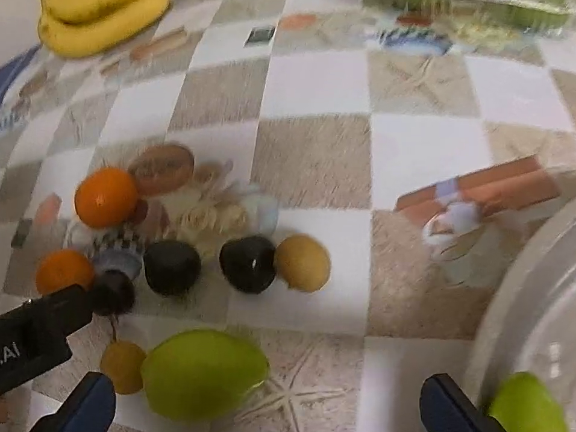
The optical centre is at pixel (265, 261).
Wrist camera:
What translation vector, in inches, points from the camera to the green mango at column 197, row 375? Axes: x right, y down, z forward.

(-1.0, 1.6, 5.5)

